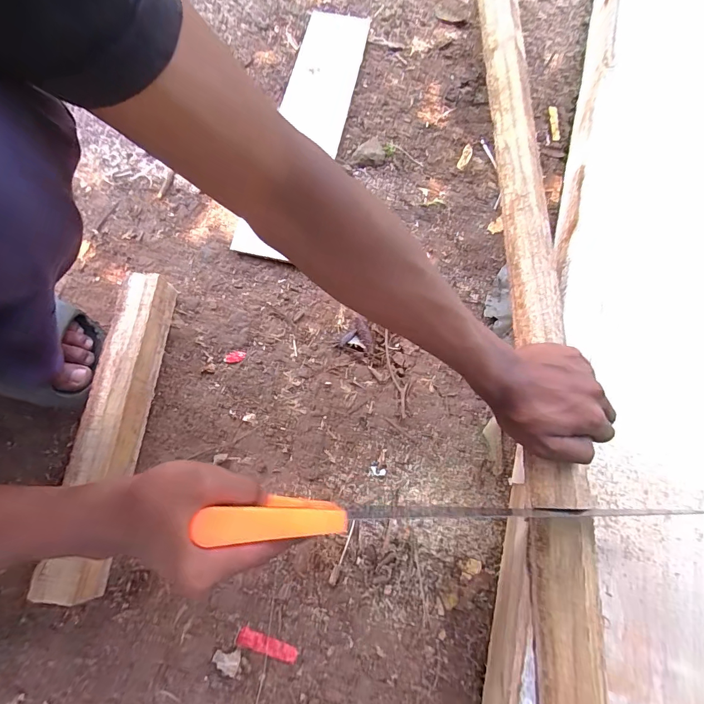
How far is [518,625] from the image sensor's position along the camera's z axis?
339mm

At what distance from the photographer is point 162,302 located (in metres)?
0.456

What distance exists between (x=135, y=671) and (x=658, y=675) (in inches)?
19.03

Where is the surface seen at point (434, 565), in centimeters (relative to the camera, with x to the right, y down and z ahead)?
(8.6, 22.2, 41.0)

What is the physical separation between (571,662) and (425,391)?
0.875 feet

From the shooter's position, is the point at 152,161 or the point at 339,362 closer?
the point at 339,362

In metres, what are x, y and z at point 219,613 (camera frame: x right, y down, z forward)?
(-0.129, 0.255, 0.383)

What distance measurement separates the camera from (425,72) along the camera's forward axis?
646 millimetres

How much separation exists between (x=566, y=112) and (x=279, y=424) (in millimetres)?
673

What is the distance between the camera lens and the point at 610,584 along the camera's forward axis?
0.397 metres

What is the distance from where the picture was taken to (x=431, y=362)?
485 mm

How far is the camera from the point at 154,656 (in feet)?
1.208

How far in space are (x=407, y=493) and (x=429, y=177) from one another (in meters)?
0.445

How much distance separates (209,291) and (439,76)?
527 millimetres

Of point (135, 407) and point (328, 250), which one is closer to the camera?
point (328, 250)

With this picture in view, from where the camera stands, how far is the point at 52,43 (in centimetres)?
15.4

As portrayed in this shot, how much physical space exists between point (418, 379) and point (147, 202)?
44.3cm

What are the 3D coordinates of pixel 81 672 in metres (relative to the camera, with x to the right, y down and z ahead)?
(-0.251, 0.296, 0.363)

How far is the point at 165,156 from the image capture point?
21.4 cm

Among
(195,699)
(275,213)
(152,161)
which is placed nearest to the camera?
(275,213)

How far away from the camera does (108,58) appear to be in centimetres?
15.9

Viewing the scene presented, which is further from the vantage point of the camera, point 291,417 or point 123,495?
point 291,417

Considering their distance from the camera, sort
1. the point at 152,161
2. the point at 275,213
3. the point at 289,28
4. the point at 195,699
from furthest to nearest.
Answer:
the point at 289,28, the point at 152,161, the point at 195,699, the point at 275,213
